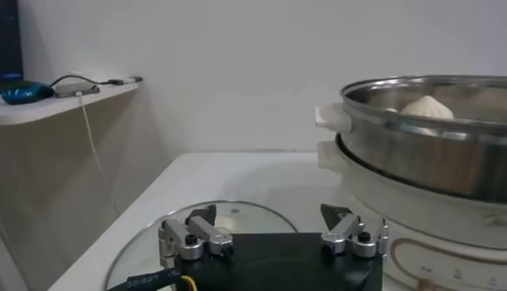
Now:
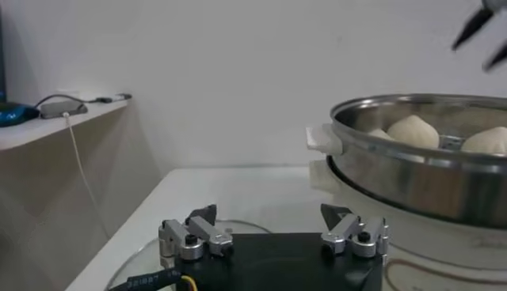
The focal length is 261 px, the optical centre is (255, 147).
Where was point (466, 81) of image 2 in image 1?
[487, 65]
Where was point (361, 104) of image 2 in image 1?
[374, 86]
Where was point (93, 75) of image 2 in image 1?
[105, 57]
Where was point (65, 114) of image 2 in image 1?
[78, 93]
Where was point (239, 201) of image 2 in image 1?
[247, 183]
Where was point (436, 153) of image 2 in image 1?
[451, 125]
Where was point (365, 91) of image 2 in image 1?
[378, 75]
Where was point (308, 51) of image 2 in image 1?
[320, 33]
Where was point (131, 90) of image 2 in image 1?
[141, 73]
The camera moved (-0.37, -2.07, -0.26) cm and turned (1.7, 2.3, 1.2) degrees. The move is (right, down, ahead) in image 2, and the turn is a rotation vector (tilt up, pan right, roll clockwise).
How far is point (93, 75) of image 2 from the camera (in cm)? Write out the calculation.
Same point in image 1: (105, 57)
Lens distortion: small
With the camera's turn undone = (105, 57) rotated by (-1.7, -2.3, -1.2) degrees = (90, 67)
Parallax in y = 67 - 75 = -8 px, too small to triangulate
Estimated depth: about 69.9 cm
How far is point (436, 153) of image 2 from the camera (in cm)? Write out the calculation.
Same point in image 1: (451, 125)
Lens distortion: small
With the camera's turn undone = (451, 125) rotated by (-1.7, -2.3, -1.2) degrees = (434, 129)
Parallax in y = 129 - 153 = -24 px
Pixels from centre = 129 - 147 = -18 px
Depth = (focal length * move down - pixels from centre * move ahead) / parallax = (261 * (-2.07) - (-18) * (-0.26)) / (-24) = (-540.27 - 4.68) / (-24) = -544.95 / (-24) = 22.7 cm
